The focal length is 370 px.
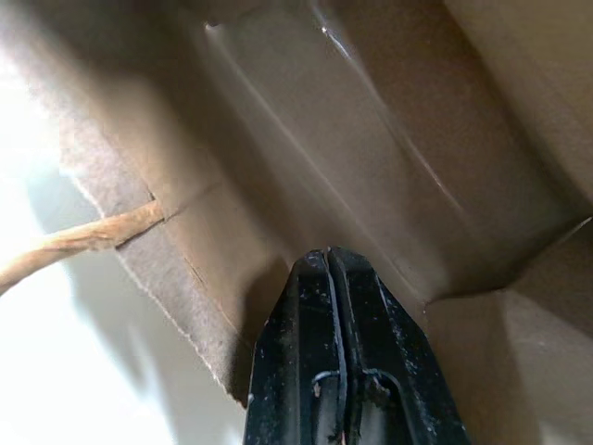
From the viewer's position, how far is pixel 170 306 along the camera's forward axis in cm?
7.3

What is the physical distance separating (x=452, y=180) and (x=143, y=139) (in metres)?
0.140

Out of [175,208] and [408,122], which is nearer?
[175,208]

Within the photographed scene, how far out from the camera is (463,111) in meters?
0.161

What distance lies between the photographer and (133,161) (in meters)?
0.075

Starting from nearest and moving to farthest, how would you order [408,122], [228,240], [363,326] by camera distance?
[363,326], [228,240], [408,122]

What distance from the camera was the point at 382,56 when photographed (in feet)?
0.523

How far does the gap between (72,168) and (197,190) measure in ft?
0.106

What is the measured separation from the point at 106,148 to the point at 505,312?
5.96 inches

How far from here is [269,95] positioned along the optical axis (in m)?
0.162

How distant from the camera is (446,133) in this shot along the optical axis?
6.48 inches

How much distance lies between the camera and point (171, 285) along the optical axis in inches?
2.90

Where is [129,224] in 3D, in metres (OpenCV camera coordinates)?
(-0.031, 0.000, 0.068)

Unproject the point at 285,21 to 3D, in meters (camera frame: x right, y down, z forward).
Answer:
(-0.003, -0.088, 0.159)

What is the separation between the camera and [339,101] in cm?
16.3

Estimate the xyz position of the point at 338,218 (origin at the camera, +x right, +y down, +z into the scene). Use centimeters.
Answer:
(2.1, -0.2, 16.5)

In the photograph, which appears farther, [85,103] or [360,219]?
[360,219]

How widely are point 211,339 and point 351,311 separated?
0.030 metres

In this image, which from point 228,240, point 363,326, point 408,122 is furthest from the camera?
point 408,122

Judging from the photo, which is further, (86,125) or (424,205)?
(424,205)

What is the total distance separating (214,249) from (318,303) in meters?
0.030

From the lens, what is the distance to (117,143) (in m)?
0.073
